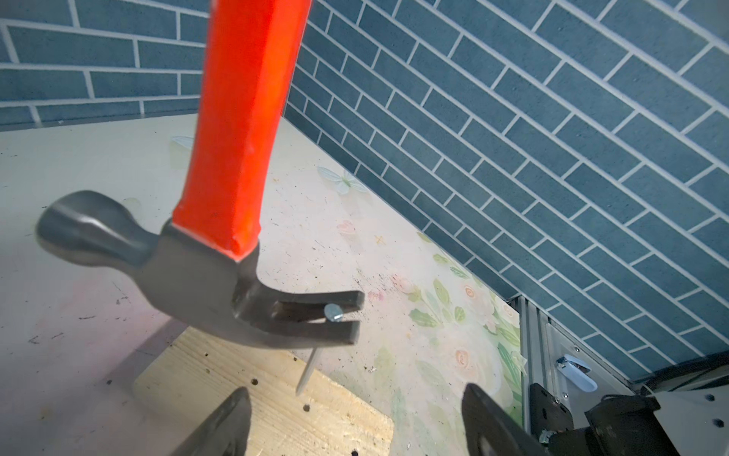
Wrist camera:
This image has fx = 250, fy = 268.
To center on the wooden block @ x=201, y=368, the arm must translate left.
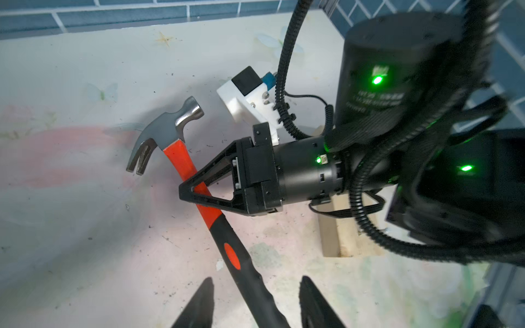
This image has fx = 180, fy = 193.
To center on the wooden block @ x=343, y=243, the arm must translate right.
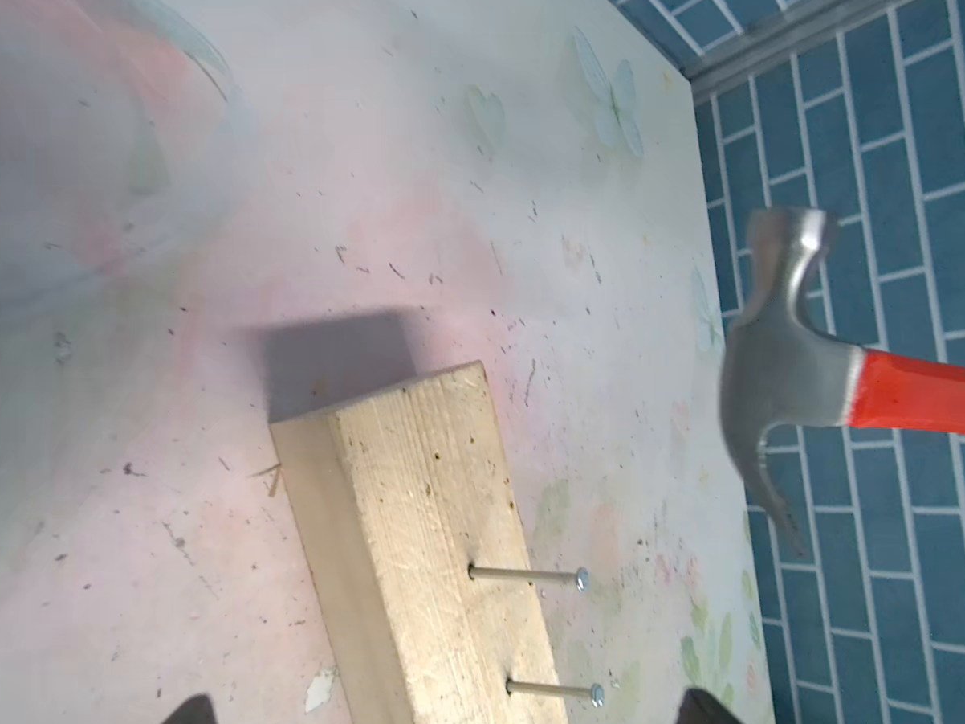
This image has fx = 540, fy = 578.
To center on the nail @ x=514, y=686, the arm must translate right.
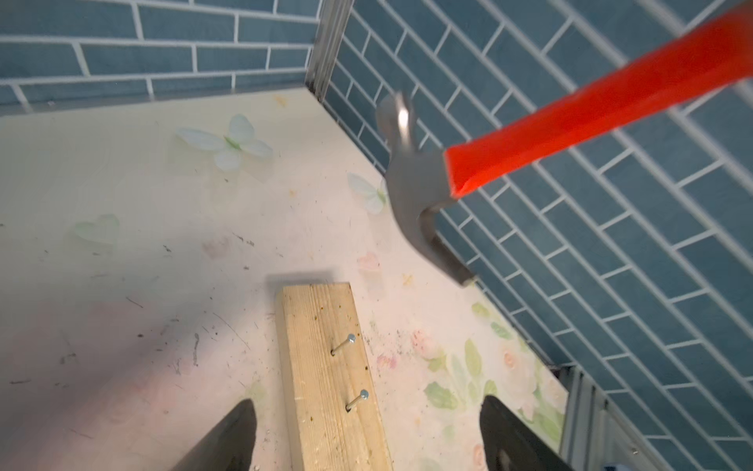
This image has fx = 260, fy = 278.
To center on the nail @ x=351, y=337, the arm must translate left.
